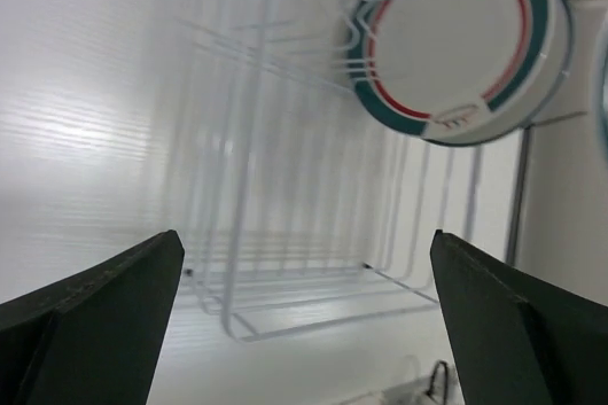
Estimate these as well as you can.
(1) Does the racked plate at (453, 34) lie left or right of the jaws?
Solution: Right.
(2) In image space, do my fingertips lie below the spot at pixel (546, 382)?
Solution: No.
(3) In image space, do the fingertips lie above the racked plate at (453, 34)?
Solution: No.
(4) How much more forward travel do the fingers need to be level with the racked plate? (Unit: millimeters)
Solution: 306 mm.
